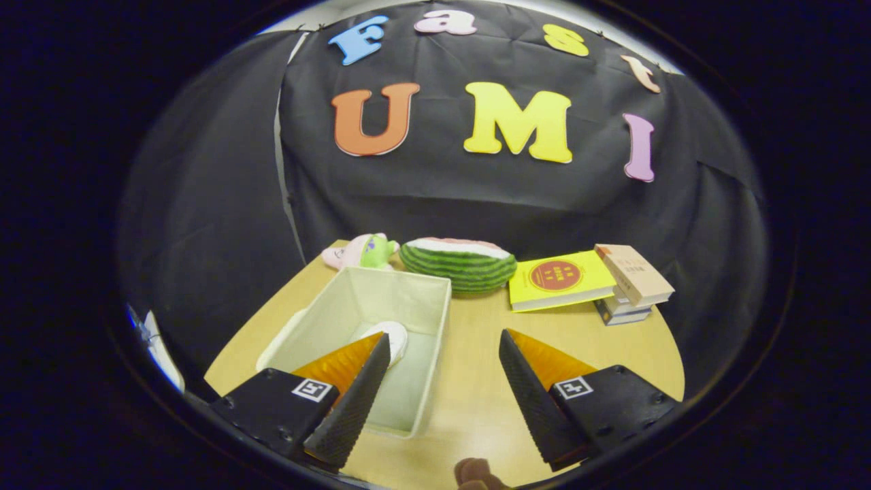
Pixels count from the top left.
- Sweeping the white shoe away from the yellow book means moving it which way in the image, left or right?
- left
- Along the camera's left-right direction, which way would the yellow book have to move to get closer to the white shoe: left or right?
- left
